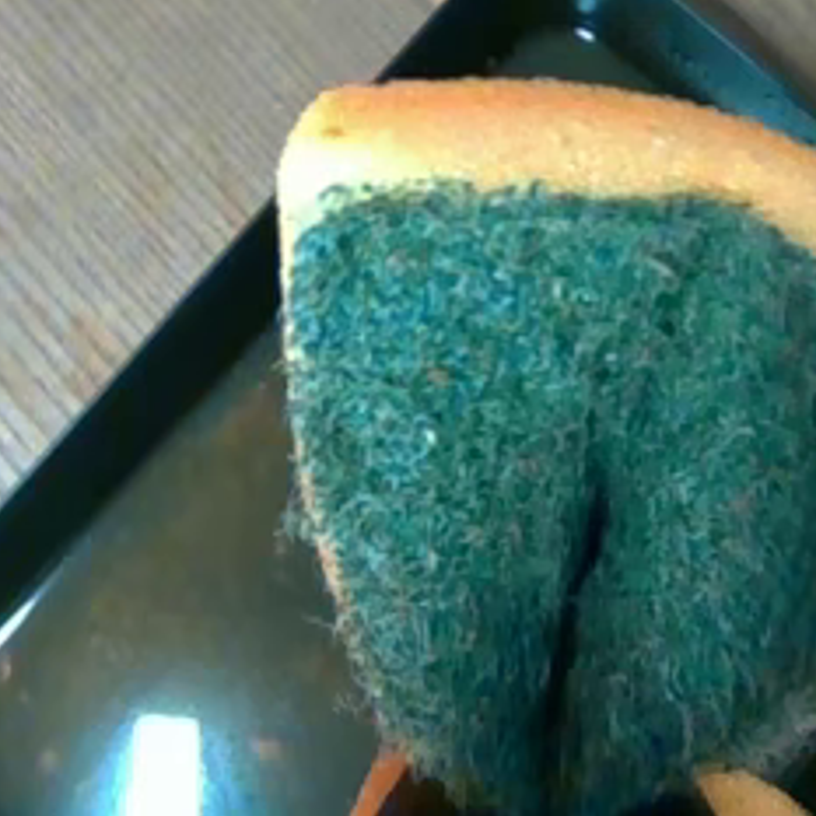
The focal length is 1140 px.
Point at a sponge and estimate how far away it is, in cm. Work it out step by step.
Location: (705, 415)
Endpoints: (689, 105), (721, 767)
Span in pixels = sqrt((721 - 689)^2 + (767 - 105)^2) = 663 px
Actual span ≈ 4.4 cm
Depth = focal length * actual span / span in pixels = 1140 * 4.4 / 663 = 7.6 cm
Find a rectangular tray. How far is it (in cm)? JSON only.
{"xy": [68, 779], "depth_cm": 28.1}
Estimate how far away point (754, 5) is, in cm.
30.3
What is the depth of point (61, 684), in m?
0.283
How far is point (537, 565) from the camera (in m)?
0.075
